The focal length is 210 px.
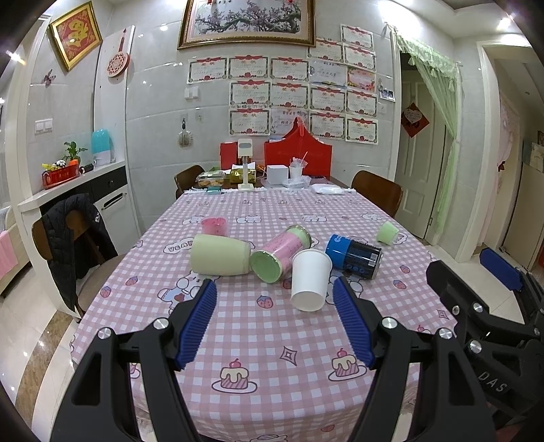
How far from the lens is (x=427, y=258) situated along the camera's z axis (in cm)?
44.6

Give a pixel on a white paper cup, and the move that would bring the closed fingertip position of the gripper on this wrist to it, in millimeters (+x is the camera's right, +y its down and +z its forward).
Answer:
[310, 281], offset (56, 47, 180)

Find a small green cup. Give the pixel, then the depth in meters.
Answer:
(388, 233), 0.491 meters

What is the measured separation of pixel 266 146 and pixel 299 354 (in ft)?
3.84

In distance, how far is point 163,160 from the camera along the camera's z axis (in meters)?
1.32

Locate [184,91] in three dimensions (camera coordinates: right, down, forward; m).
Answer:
(-0.620, -0.936, 1.128)

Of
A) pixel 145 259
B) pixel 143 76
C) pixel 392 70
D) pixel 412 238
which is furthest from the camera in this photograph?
pixel 392 70

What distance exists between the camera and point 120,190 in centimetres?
123.3

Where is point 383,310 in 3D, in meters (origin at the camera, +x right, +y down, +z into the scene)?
(0.190, 0.144, 0.310)

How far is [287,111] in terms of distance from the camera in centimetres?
126.7

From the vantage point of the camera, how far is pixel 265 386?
0.659 ft

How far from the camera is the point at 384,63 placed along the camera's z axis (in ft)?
3.61

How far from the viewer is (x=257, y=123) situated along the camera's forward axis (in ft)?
4.23

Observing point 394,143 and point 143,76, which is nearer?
point 143,76

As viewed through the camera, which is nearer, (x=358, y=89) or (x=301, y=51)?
(x=301, y=51)

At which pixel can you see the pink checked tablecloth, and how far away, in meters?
(272, 326), 0.291 meters

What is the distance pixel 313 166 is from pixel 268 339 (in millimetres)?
1141

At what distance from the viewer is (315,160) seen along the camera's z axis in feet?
4.03

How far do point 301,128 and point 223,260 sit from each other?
1029mm

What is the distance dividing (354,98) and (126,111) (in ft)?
5.59

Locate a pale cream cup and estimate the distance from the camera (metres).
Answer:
(219, 255), 0.357 metres

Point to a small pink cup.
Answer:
(214, 226)

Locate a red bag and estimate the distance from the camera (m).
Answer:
[299, 153], 1.197 m
